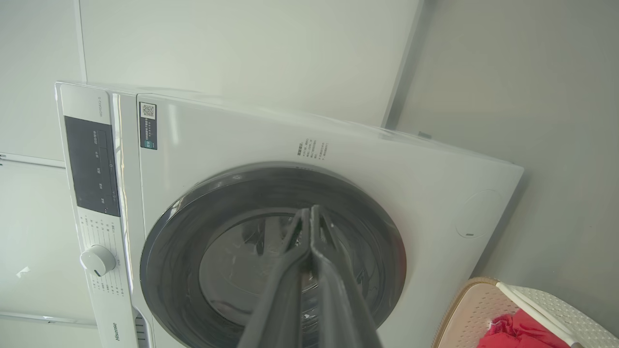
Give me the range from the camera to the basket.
45.4cm

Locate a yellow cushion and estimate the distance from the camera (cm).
not in view

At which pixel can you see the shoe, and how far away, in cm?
shoe not found

